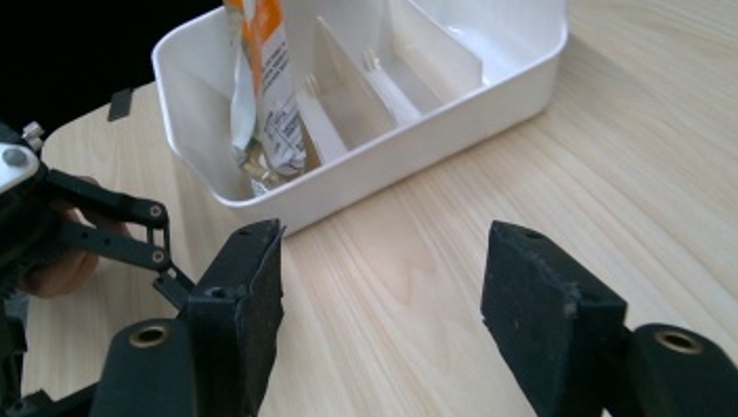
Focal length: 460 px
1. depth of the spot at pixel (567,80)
32.0 centimeters
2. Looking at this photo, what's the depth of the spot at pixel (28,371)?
27.3 centimeters
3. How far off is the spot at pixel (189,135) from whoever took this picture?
26.5 centimeters
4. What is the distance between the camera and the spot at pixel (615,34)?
33.6 centimeters
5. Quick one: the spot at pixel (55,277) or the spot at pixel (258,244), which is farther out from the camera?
The spot at pixel (55,277)
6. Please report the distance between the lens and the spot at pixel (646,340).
6.8 centimeters
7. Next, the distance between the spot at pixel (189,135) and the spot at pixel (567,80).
25.0 centimeters
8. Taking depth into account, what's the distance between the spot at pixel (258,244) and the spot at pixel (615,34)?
34.2 centimeters
